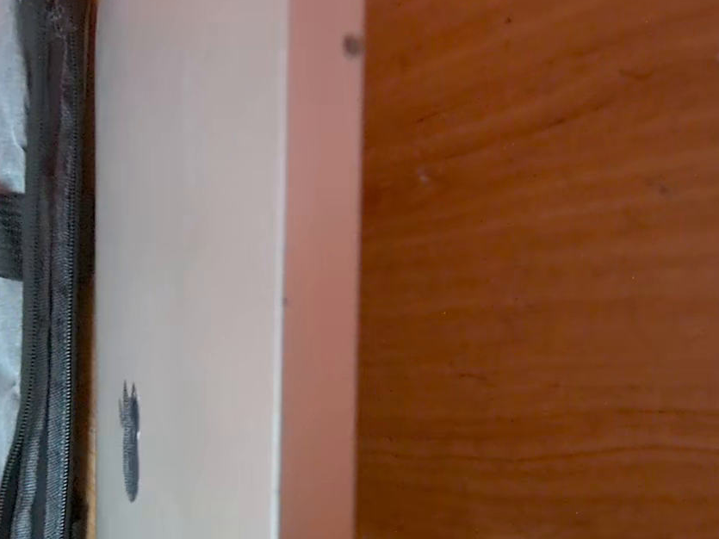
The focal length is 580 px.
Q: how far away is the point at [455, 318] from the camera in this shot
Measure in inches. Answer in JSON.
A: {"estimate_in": 5.5}
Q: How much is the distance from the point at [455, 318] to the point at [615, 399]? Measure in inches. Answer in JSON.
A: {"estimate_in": 1.4}
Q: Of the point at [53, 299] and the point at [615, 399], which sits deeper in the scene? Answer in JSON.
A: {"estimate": "point at [53, 299]"}
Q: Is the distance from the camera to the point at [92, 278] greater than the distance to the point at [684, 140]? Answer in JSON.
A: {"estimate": true}
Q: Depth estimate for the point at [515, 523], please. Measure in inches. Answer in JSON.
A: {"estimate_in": 5.0}
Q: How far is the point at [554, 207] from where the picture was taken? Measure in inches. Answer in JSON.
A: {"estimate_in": 5.1}
